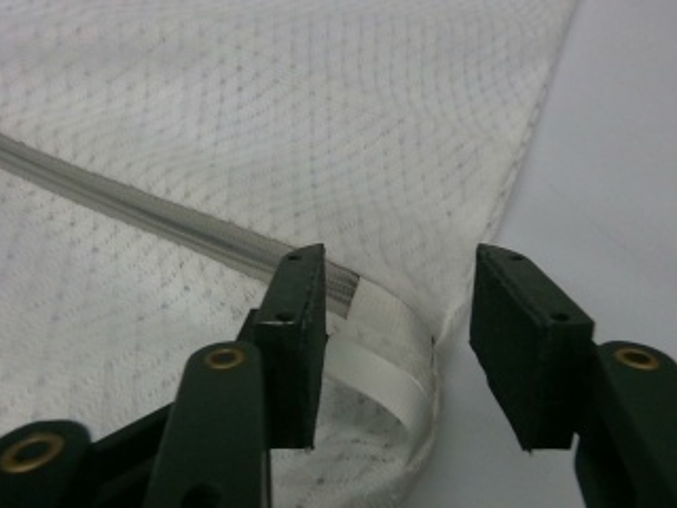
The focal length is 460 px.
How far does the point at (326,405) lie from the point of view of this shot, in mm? 101 millimeters
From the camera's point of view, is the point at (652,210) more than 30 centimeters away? Nope
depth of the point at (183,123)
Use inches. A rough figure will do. 6 inches
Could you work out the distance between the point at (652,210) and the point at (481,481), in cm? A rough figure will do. 12 centimeters
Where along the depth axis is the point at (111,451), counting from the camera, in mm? 58 millimeters
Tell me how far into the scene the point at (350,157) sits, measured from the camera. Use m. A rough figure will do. 0.16 meters
